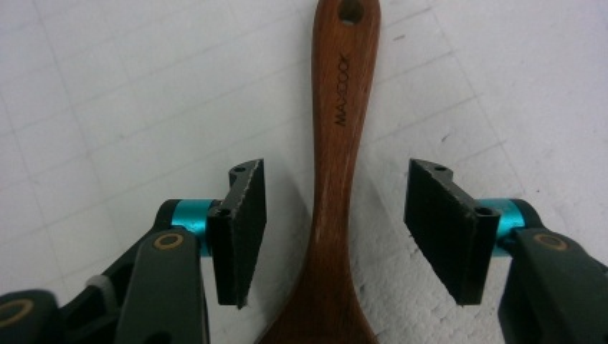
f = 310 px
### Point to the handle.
(340, 164)

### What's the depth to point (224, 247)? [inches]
2.6

